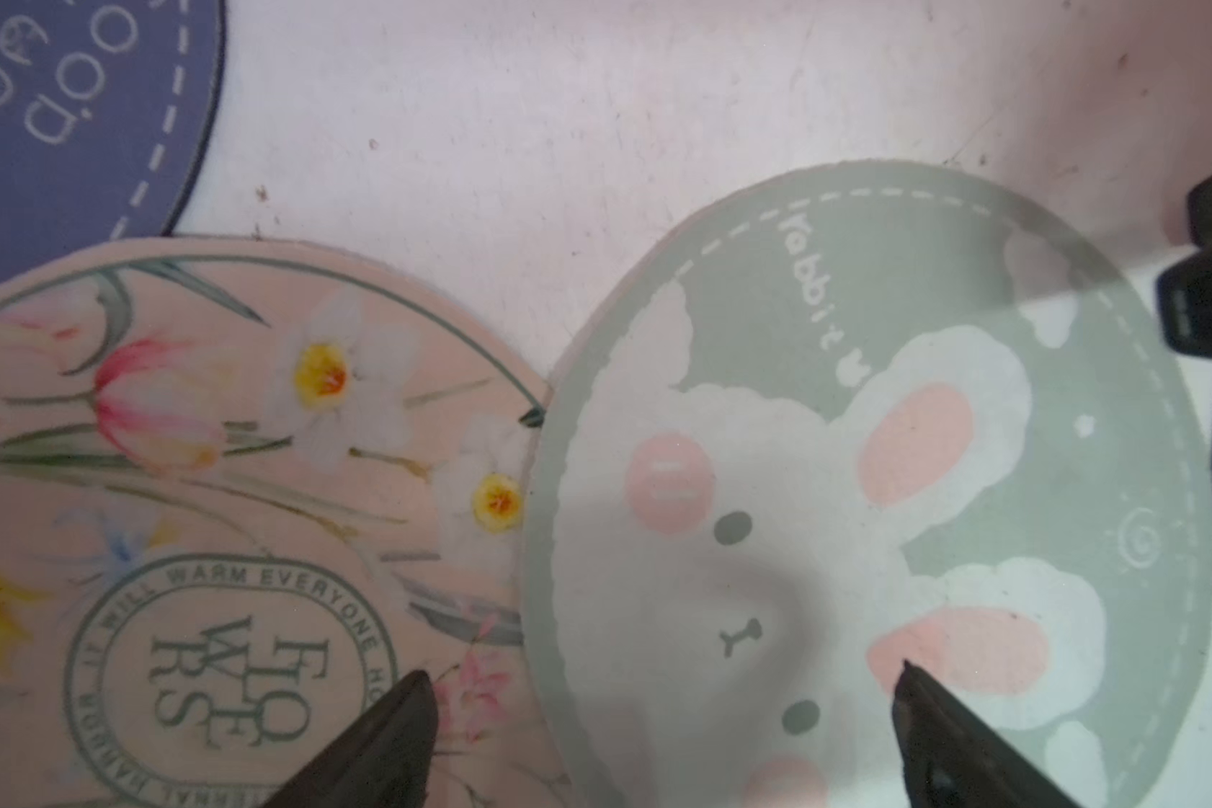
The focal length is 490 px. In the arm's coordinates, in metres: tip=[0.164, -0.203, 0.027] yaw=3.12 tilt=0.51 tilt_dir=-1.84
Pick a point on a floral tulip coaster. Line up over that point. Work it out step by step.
Floral tulip coaster: at (250, 430)
Going straight down, the gripper lands at: (647, 658)
Offset right in the image ~ -0.085 m
Offset up in the image ~ 0.050 m
Image right, in the arm's axes = (cos(yaw), sin(yaw)) = (cos(3.12), sin(3.12)) = (-1.000, 0.022)
Image up, in the arm's axes = (-sin(yaw), cos(yaw)) = (-0.022, -1.000)
Move = offset right * image right + offset up * image up = -0.085 * (-1.000, 0.022) + 0.050 * (-0.022, -1.000) = (0.084, -0.052) m
New position = tip + move = (0.164, -0.203) + (0.084, -0.052) = (0.248, -0.255) m
Distance to move = sqrt(0.084**2 + (-0.052)**2) = 0.099 m
Lined up before moving (within 0.02 m)? 0.099 >= 0.02, so no
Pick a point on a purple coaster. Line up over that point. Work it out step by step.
Purple coaster: at (91, 79)
Going straight down, the gripper lands at: (647, 658)
Offset right in the image ~ -0.117 m
Offset up in the image ~ 0.119 m
Image right, in the arm's axes = (cos(yaw), sin(yaw)) = (cos(3.12), sin(3.12)) = (-1.000, 0.022)
Image up, in the arm's axes = (-sin(yaw), cos(yaw)) = (-0.022, -1.000)
Move = offset right * image right + offset up * image up = -0.117 * (-1.000, 0.022) + 0.119 * (-0.022, -1.000) = (0.114, -0.122) m
New position = tip + move = (0.164, -0.203) + (0.114, -0.122) = (0.278, -0.325) m
Distance to move = sqrt(0.114**2 + (-0.122)**2) = 0.167 m
Lined up before moving (within 0.02 m)? 0.167 >= 0.02, so no
